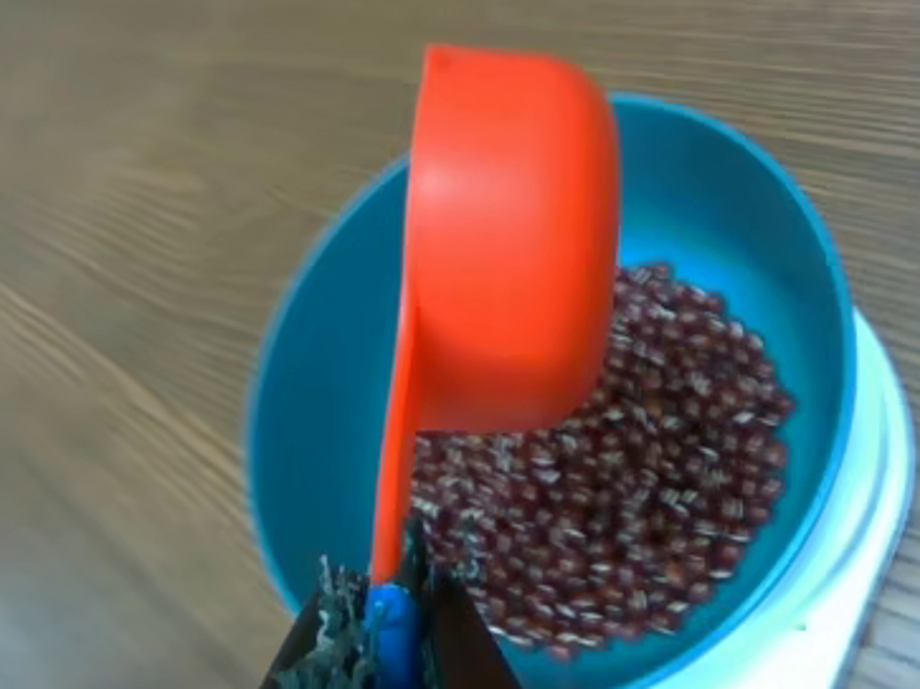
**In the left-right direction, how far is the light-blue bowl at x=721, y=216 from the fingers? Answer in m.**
About 0.087 m right.

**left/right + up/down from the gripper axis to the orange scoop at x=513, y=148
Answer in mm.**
It's 13 mm right and 45 mm up in the gripper's frame.

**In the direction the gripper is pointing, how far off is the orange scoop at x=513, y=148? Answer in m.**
About 0.039 m.

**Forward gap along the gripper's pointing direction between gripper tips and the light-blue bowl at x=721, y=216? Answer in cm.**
Still 15.5 cm.

